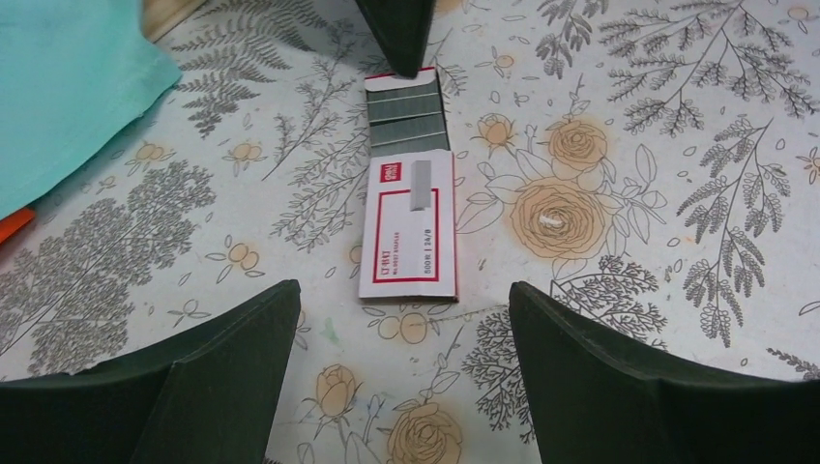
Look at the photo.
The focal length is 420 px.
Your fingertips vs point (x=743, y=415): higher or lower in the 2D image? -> In the 2D image, the fingertips appear higher than point (x=743, y=415).
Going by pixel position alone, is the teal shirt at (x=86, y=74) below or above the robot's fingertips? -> The teal shirt at (x=86, y=74) appears above the robot's fingertips in the 2D image.
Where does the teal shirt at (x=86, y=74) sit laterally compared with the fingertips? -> About 17 centimeters to the left, I think.
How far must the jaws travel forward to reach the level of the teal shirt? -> The teal shirt: 13 centimeters.
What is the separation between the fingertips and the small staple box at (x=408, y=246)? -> Close to 3 centimeters.
